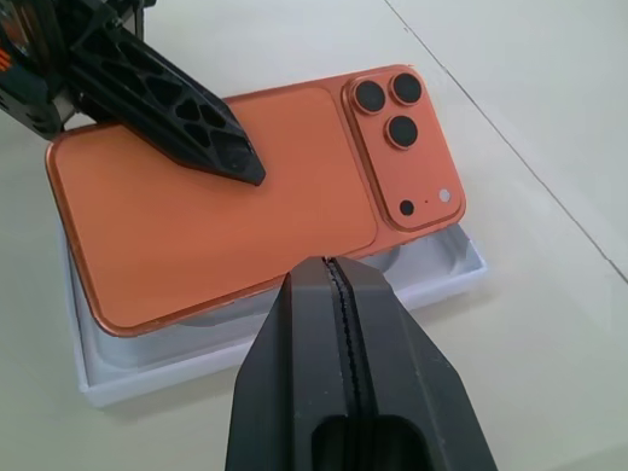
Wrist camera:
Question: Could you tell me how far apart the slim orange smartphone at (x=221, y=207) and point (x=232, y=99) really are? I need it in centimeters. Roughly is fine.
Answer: 4

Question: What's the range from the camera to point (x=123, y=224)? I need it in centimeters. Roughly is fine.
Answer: 15

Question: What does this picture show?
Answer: An orange smartphone rests at an angle over a shallow white box on a pale surface, with black gripper parts reaching in from the left and bottom edges.

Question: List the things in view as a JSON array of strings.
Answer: ["orange smartphone", "shallow white box", "black gripper parts", "pale surface with a thin dark line"]

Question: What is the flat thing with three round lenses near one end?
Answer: It is a smartphone, seen from the back.

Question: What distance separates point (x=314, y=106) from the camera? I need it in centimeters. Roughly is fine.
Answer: 19

